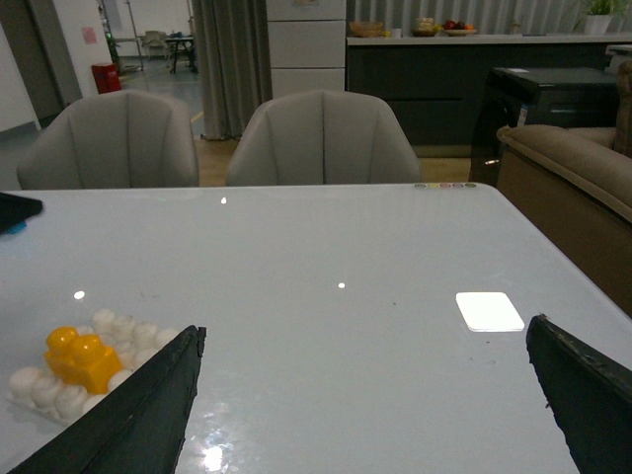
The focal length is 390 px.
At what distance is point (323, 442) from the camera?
0.359 metres

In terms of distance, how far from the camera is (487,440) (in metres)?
0.358

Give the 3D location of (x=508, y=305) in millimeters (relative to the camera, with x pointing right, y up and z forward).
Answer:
(256, -85, 522)

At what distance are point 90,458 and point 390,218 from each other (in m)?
0.713

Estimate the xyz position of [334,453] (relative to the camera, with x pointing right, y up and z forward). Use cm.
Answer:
(1.6, -19.0, 35.0)

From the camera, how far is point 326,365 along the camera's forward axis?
43.6cm

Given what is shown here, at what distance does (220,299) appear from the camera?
1.783ft

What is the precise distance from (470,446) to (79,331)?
0.422 m

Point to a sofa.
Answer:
[572,167]

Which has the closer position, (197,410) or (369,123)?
(197,410)

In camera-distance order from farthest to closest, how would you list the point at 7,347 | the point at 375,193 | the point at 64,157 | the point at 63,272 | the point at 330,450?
the point at 64,157 → the point at 375,193 → the point at 63,272 → the point at 7,347 → the point at 330,450

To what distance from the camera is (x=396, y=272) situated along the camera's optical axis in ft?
1.946

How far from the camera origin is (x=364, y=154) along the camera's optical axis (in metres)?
0.962

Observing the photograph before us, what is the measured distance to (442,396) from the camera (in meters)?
0.400

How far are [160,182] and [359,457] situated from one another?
0.856 meters

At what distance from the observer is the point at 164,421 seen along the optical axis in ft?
0.262

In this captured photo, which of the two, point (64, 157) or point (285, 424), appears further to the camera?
point (64, 157)

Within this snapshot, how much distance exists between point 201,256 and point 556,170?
1.082 meters

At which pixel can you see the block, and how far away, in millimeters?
(79, 356), 360 millimeters
